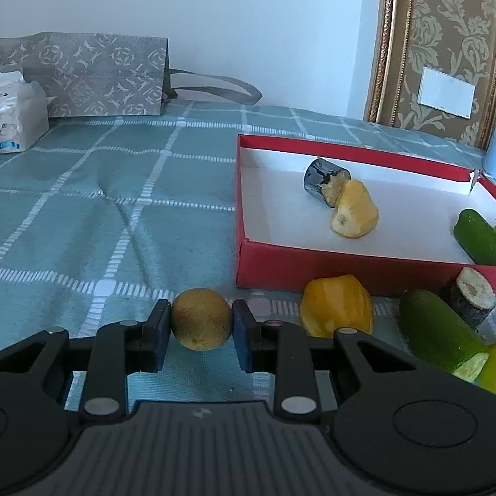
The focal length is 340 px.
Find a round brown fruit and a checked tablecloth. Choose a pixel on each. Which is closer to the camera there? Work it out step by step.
Round brown fruit: pixel (201, 319), depth ≈ 13.4 cm
Checked tablecloth: pixel (47, 243), depth ≈ 22.2 cm
Comparison: 13.4 < 22.2
Closer to the camera: round brown fruit
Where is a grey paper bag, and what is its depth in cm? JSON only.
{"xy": [97, 74], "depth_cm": 43.6}
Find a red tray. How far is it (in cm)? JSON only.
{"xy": [375, 272], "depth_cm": 17.7}
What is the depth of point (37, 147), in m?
0.375
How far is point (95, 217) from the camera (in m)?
0.251
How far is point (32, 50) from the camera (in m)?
0.403
